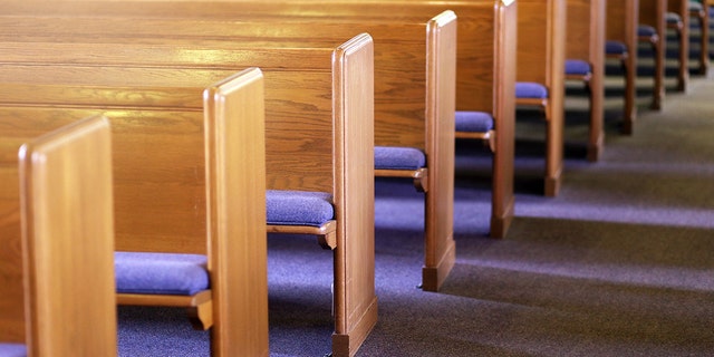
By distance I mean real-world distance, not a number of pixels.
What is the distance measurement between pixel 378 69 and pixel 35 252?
222 cm

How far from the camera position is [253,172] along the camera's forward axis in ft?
9.45

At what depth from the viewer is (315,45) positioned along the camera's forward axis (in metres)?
3.97

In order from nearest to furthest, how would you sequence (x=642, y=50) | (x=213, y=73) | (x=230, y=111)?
(x=230, y=111) → (x=213, y=73) → (x=642, y=50)

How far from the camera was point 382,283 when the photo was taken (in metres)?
4.14

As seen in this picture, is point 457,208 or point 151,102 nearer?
point 151,102

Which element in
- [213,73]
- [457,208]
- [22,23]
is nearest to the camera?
[213,73]

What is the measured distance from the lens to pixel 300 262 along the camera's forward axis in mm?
4398

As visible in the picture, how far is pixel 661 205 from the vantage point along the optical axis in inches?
204

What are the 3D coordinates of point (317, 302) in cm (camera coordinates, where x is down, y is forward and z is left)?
(43, 391, 14)

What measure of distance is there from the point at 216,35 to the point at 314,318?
3.65 feet

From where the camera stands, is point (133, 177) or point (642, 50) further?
point (642, 50)

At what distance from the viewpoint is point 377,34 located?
160 inches

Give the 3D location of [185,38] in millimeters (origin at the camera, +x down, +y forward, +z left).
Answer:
(-501, 4098, 613)

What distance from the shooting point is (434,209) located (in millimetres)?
4047

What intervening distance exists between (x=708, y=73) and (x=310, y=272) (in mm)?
5455

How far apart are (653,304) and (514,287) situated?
1.60ft

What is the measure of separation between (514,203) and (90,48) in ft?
7.85

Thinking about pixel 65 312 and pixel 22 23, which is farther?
pixel 22 23

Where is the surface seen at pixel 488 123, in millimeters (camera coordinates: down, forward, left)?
(-222, 4605, -527)

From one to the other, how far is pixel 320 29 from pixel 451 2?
77 cm

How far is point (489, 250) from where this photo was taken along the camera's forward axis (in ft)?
15.0

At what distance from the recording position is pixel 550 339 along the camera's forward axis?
3.55 metres
